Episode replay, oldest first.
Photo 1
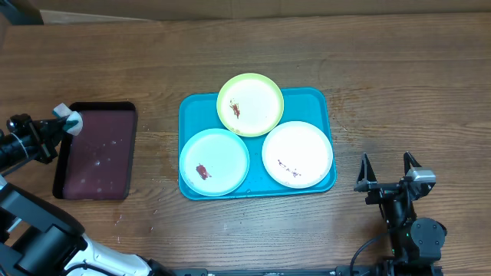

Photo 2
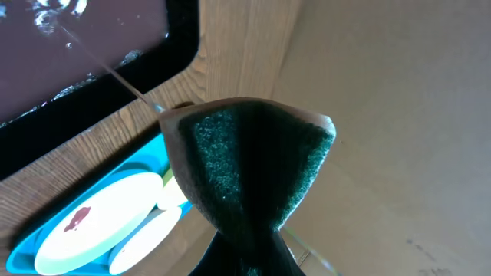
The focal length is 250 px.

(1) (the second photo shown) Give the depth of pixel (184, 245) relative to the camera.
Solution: 104.5 cm.
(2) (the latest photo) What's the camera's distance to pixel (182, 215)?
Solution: 68.9 cm.
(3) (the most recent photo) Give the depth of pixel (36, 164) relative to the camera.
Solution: 23.1 cm.
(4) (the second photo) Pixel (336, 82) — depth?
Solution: 51.3 cm.
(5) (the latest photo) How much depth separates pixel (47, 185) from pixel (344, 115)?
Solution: 28.9 cm.
